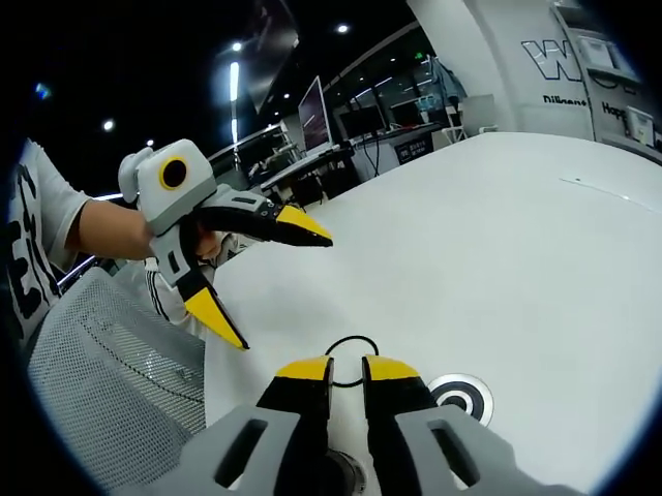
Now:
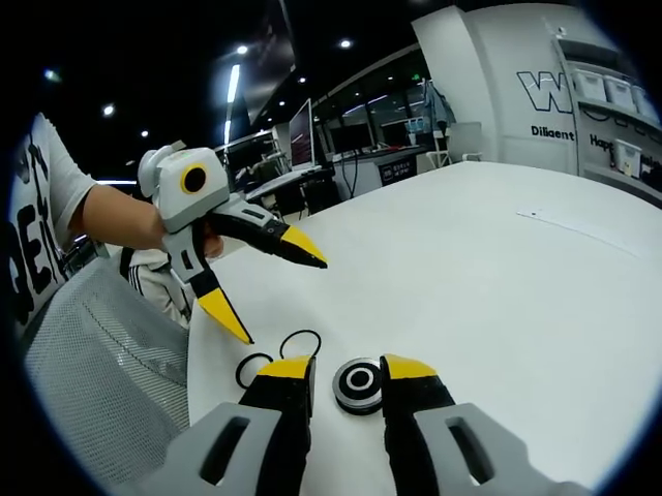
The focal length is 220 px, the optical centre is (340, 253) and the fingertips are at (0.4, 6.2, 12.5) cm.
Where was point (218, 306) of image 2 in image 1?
[206, 308]
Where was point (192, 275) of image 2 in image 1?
[179, 277]
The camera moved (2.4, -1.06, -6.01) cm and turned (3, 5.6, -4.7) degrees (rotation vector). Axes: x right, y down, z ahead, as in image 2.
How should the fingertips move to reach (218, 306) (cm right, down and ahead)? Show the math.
In image 1: (206, 308)
Lens distortion: too large to triangulate
Depth ~ 13.8 cm
Right of the camera ~ -8.8 cm
Down from the camera ~ 3.8 cm
From the fingertips = (right, down, depth) - fingertips = (-8.8, 3.8, 13.8) - (0.4, 6.2, 12.5) = (-9.2, -2.4, 1.3) cm
Between the fingers? no
